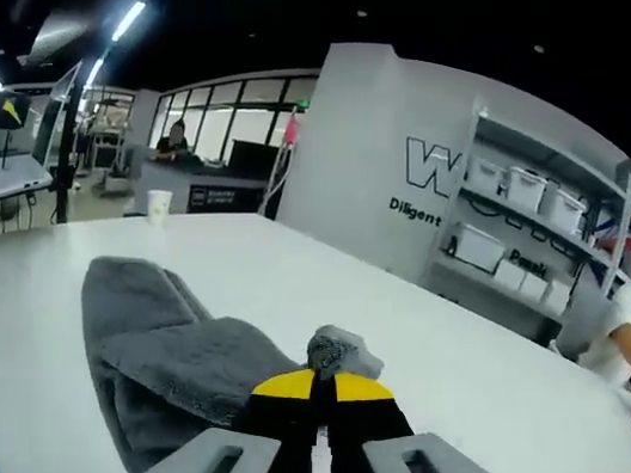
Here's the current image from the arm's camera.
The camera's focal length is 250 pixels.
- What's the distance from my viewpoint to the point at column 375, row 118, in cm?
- 233.0 centimetres
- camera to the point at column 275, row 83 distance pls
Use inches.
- 138.2 inches
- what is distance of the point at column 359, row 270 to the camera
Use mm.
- 706 millimetres
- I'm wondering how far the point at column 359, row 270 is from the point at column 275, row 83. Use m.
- 3.891 metres
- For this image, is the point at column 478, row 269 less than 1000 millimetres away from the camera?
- no
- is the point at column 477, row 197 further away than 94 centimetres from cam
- yes
